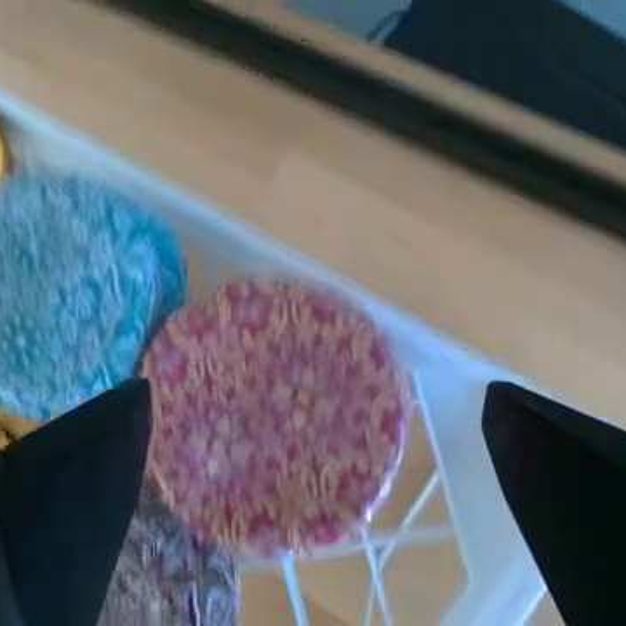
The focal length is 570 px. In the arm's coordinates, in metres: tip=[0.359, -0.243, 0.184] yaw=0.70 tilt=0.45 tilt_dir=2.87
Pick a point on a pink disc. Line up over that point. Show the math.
Pink disc: pixel (277, 414)
Where the gripper would land: (334, 400)
Error right in the picture ≈ -0.012 m
Error up in the picture ≈ -0.004 m
Picture right, in the arm's axes = (cos(yaw), sin(yaw)) = (cos(0.70), sin(0.70)) = (0.765, 0.644)
Picture up, in the arm's axes = (-sin(yaw), cos(yaw)) = (-0.644, 0.765)
Move = error right × picture right + error up × picture up = -0.012 × (0.765, 0.644) + (-0.004) × (-0.644, 0.765) = (-0.007, -0.011) m
Target = tip + move = (0.359, -0.243) + (-0.007, -0.011) = (0.352, -0.254) m
Length of the move = √((-0.007)² + (-0.011)²) = 0.013 m
Lined up before moving (within 0.02 m)? 0.013 < 0.02, so yes
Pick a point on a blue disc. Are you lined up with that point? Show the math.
Blue disc: pixel (58, 299)
Where the gripper would land: (334, 400)
Error right in the picture ≈ -0.066 m
Error up in the picture ≈ 0.021 m
Picture right, in the arm's axes = (cos(yaw), sin(yaw)) = (cos(0.70), sin(0.70)) = (0.765, 0.644)
Picture up, in the arm's axes = (-sin(yaw), cos(yaw)) = (-0.644, 0.765)
Move = error right × picture right + error up × picture up = -0.066 × (0.765, 0.644) + 0.021 × (-0.644, 0.765) = (-0.064, -0.026) m
Target = tip + move = (0.359, -0.243) + (-0.064, -0.026) = (0.295, -0.269) m
Length of the move = √((-0.064)² + (-0.026)²) = 0.069 m
Lined up (within 0.02 m)? 0.069 ≥ 0.02, so no
